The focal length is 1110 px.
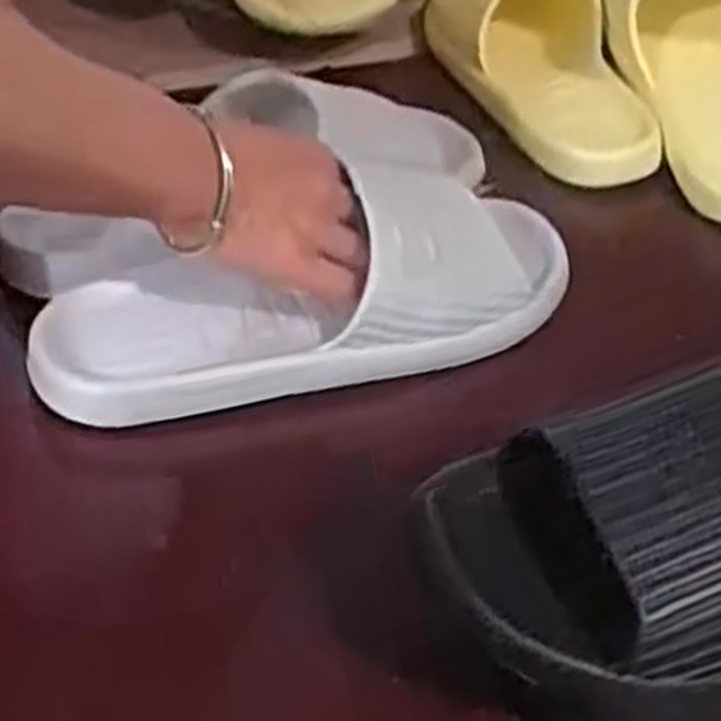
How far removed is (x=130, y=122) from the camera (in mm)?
380

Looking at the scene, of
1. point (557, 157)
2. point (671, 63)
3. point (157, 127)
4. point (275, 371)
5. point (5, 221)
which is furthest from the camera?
point (671, 63)

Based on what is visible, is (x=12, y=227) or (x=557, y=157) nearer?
(x=12, y=227)

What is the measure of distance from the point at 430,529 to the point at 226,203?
175 mm

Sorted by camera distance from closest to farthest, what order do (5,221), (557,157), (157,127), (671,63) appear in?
(157,127), (5,221), (557,157), (671,63)

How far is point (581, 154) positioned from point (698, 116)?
81 millimetres

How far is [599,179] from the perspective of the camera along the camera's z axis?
0.675 metres

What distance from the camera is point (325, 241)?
1.672 ft

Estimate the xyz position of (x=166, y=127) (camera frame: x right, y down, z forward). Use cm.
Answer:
(-6.7, -8.0, 39.4)

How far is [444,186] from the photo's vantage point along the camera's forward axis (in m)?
0.592

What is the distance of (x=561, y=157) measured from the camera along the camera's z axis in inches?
26.11

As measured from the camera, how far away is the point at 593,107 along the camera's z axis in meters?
0.705

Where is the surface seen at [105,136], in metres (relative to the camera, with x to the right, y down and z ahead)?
(-0.085, -0.074, 0.377)

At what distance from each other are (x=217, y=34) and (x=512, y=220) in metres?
0.273

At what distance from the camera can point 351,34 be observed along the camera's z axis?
2.516 feet

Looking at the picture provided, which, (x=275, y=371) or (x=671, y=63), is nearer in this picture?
(x=275, y=371)

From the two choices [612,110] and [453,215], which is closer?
[453,215]

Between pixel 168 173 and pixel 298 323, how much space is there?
0.133 metres

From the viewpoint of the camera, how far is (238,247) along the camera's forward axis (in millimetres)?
484

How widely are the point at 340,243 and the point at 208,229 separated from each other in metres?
0.068

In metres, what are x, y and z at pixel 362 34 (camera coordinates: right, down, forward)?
(0.001, -0.220, 0.776)

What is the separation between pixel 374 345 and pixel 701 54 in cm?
35.7

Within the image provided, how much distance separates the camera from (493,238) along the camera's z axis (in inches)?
22.33
